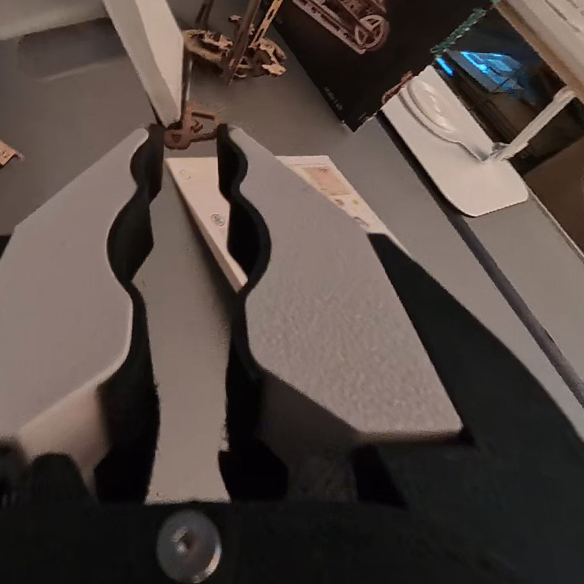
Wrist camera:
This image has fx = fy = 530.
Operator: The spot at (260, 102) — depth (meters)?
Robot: The spot at (260, 102) sits 0.356 meters from the camera.
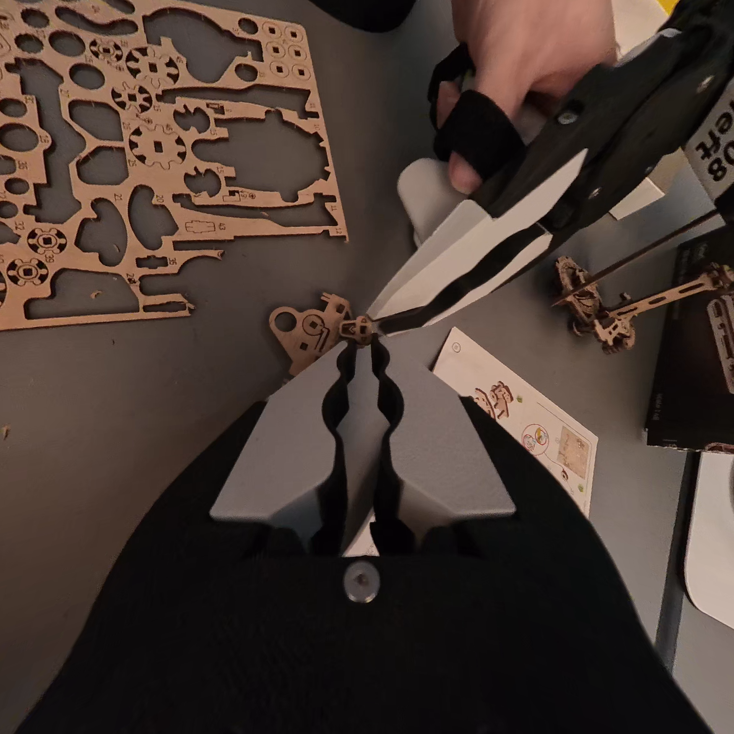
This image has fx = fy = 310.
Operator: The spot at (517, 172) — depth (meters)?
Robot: The spot at (517, 172) sits 0.112 meters from the camera.
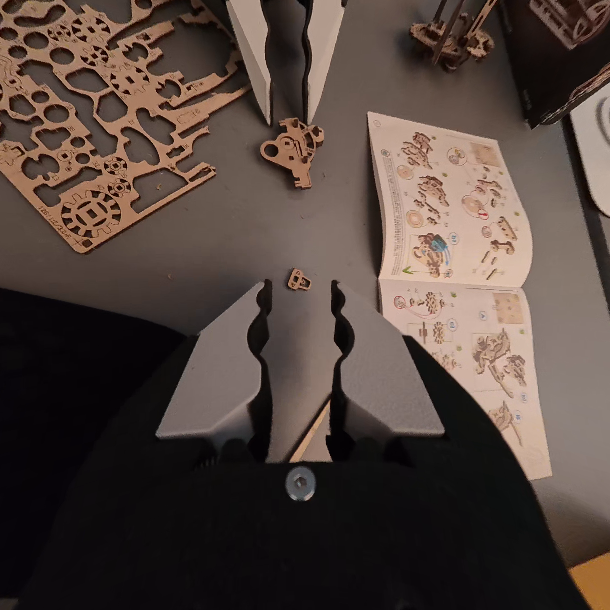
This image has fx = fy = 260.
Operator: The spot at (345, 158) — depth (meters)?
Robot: The spot at (345, 158) sits 0.209 meters from the camera.
